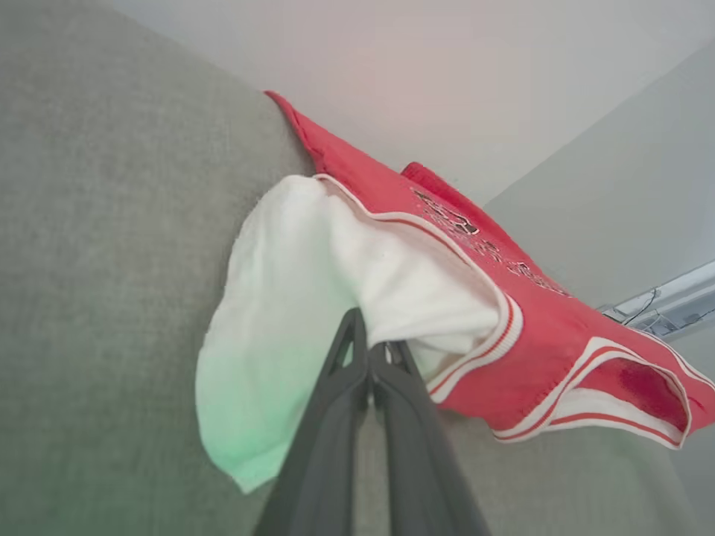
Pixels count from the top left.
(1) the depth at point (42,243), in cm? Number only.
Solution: 14.5
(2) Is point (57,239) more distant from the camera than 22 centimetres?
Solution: no
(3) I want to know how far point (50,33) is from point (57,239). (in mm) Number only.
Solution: 155
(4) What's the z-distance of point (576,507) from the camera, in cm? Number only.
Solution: 27.2
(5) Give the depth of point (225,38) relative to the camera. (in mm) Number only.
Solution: 363
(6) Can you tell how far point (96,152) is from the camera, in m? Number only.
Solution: 0.182
